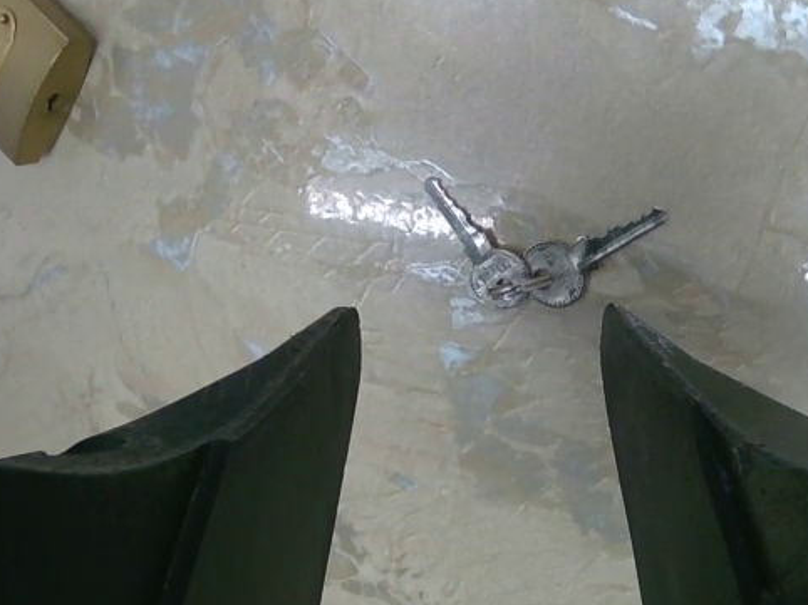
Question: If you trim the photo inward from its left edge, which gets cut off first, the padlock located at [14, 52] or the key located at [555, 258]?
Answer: The padlock

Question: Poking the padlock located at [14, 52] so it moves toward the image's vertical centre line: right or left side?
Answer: Left

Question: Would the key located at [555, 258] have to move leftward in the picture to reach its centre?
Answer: Yes

